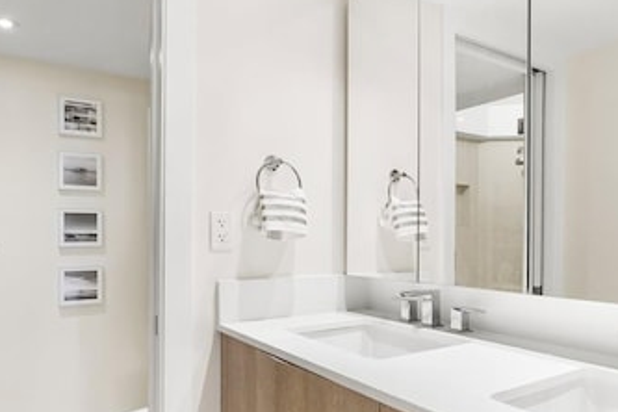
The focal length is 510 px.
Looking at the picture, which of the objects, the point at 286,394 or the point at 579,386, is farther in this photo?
the point at 286,394

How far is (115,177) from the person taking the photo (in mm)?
3100

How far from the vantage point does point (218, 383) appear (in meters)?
1.60

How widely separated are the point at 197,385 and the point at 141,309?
66.6 inches

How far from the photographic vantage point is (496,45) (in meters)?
1.47

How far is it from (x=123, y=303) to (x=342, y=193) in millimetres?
1793

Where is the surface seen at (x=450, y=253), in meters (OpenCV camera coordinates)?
(0.46, 0.16, 1.61)

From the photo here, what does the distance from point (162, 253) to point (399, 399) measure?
3.15 feet

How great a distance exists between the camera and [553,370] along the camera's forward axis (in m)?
1.00

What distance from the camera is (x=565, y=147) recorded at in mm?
1288

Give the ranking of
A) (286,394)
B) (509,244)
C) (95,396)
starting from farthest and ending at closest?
(95,396)
(509,244)
(286,394)

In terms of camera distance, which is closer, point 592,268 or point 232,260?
point 592,268

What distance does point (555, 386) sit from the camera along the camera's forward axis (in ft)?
3.16

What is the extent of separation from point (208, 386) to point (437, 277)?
0.81m

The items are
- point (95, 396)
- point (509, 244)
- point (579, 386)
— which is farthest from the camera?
point (95, 396)

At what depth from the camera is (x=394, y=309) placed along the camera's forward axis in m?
1.77

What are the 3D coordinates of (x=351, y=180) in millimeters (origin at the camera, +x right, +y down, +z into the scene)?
(168, -88, 1921)

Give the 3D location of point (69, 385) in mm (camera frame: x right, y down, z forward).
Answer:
(-1337, 1019, 2892)

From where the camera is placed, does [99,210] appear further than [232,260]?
Yes

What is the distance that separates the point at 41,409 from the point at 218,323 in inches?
71.8

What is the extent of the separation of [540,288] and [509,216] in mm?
231

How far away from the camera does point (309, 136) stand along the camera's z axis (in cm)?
187

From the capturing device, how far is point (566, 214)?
1.27 m
